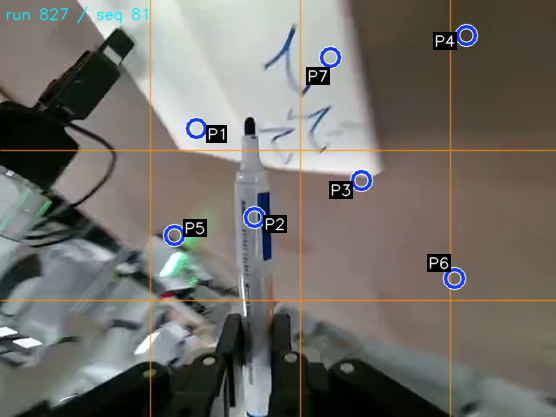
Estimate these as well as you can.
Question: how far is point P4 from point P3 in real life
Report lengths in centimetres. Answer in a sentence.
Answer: Between point P3 and point P4, the distance is 16.8 centimeters.

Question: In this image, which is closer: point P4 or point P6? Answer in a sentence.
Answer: Between point P4 and point P6, the one that comes first in depth is point P4.

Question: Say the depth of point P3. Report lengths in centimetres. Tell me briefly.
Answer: Measured from the camera, point P3 is 34.4 centimeters away.

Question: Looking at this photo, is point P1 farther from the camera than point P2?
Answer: yep

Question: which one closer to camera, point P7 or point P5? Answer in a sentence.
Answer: Between point P7 and point P5, the one that comes first in depth is point P7.

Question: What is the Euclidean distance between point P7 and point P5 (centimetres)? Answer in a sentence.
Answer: The segment joining point P7 and point P5 has a length of 77.1 centimeters.

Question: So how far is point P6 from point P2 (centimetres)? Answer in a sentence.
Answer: The direct distance between point P6 and point P2 works out to 35.4 centimeters.

